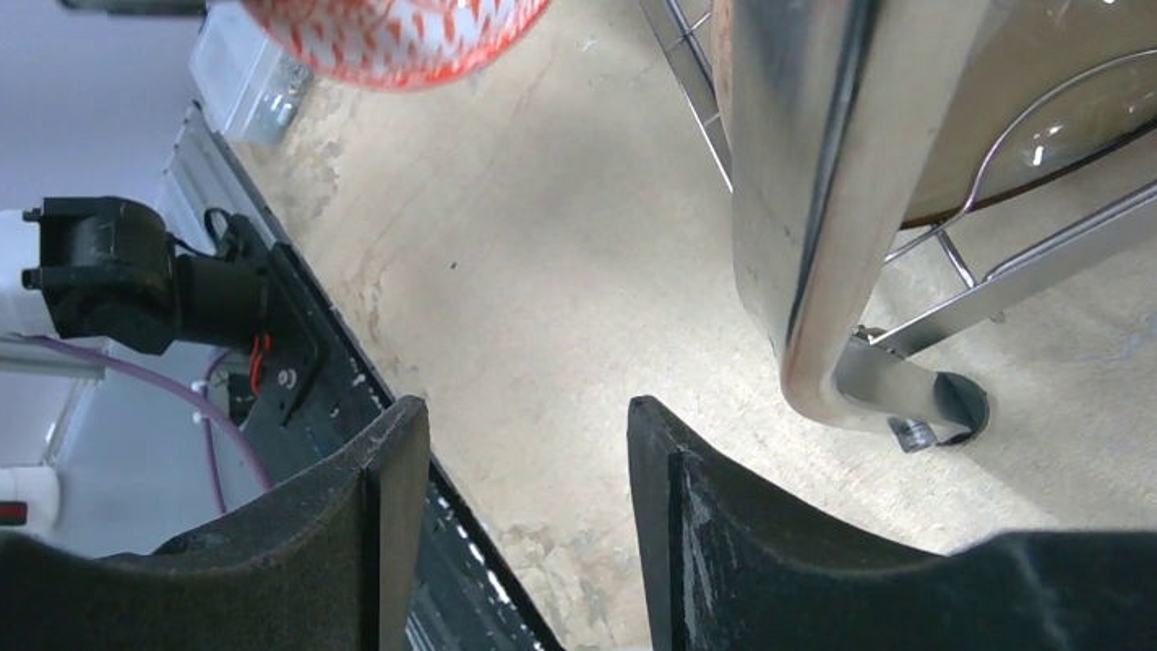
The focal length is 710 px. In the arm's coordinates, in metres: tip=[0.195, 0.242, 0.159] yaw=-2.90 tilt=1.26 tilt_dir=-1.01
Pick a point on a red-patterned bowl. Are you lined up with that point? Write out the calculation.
Red-patterned bowl: at (400, 31)
Spot straight below the gripper: (815, 445)
Error right in the image ≈ -0.053 m
Error up in the image ≈ 0.119 m
Image right, in the arm's axes = (cos(yaw), sin(yaw)) = (cos(-2.90), sin(-2.90)) = (-0.971, -0.239)
Image up, in the arm's axes = (-sin(yaw), cos(yaw)) = (0.239, -0.971)
Move = error right × image right + error up × image up = -0.053 × (-0.971, -0.239) + 0.119 × (0.239, -0.971) = (0.080, -0.103) m
Goal = tip + move = (0.195, 0.242) + (0.080, -0.103) = (0.275, 0.139) m
Distance to move = √(0.080² + (-0.103)²) = 0.130 m
Lined up (within 0.02 m)? 0.130 ≥ 0.02, so no
